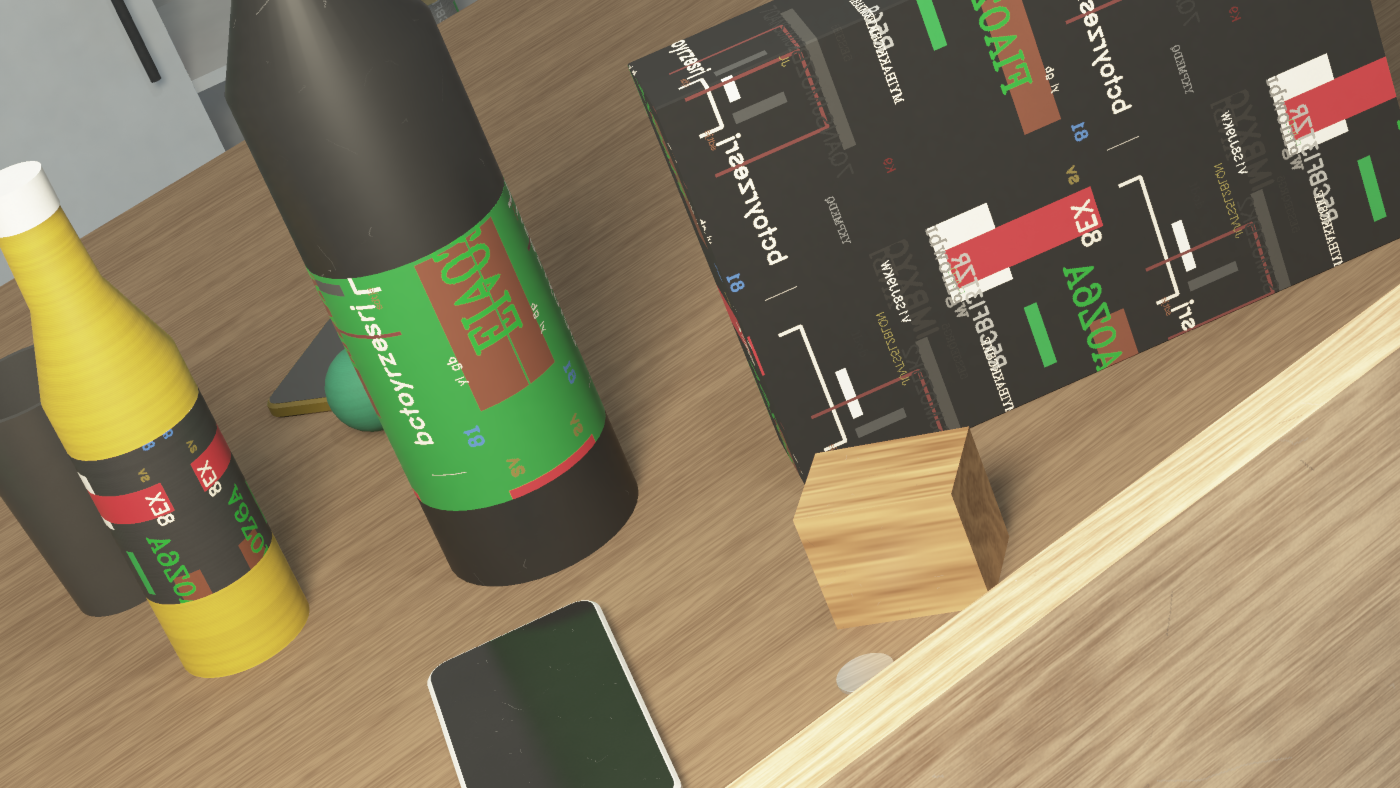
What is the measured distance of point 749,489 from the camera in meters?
1.24

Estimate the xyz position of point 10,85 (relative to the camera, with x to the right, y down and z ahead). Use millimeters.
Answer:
(-657, -294, 2829)

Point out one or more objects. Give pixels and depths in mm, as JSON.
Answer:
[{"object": "coin", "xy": [861, 671], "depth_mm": 1099}]

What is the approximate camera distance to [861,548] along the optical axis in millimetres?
1107

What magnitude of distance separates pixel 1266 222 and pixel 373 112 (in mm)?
365

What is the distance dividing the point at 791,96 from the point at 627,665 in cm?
23.0

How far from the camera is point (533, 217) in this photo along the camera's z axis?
1552 mm

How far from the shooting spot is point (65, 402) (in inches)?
47.32

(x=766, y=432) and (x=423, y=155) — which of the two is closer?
(x=423, y=155)

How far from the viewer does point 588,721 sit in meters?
1.12

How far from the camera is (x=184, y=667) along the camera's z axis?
4.200ft

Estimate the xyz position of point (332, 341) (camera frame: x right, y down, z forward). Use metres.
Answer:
(-0.184, -0.026, 1.490)

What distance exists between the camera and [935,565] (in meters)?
1.10

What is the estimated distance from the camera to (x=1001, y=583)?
0.68 meters

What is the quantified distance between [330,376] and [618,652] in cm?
29.2

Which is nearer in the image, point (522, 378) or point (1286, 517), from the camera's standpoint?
point (1286, 517)

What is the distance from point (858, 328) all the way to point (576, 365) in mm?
123
